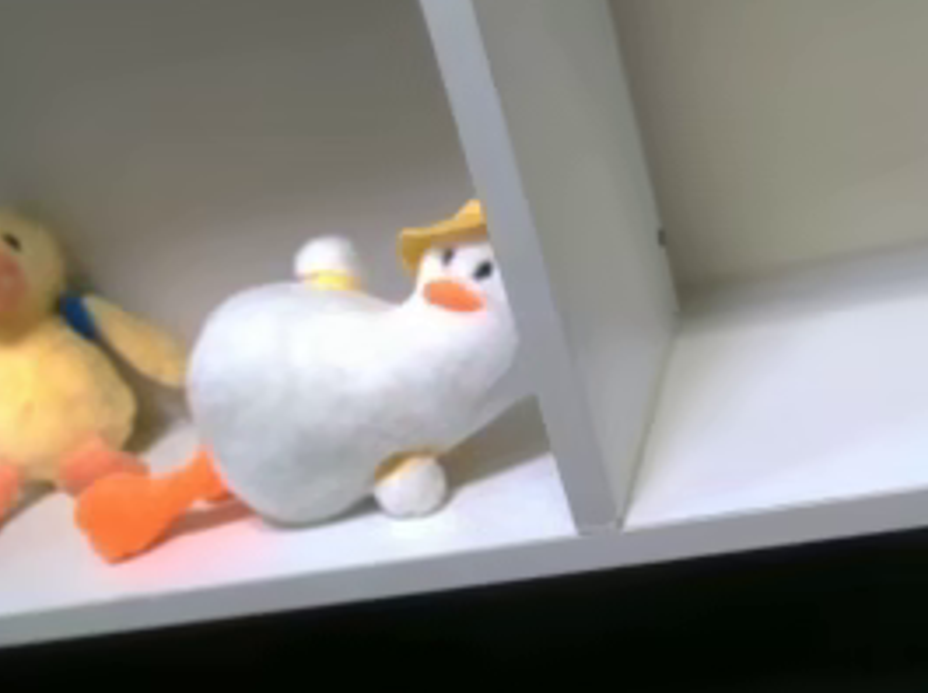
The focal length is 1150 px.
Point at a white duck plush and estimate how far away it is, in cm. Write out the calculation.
Pixel: (337, 376)
Edge pixels: (264, 289), (319, 520)
Apparent size = √((319 - 264)² + (520 - 289)²) = 237 px
Real size ≈ 7.5 cm
Depth = focal length · real size / apparent size = 1150 · 7.5 / 237 = 36.4 cm
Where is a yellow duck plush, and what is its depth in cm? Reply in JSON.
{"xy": [26, 369], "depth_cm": 45.0}
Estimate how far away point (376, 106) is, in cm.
44.3
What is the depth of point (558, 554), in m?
0.329
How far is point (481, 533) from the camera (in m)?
0.340
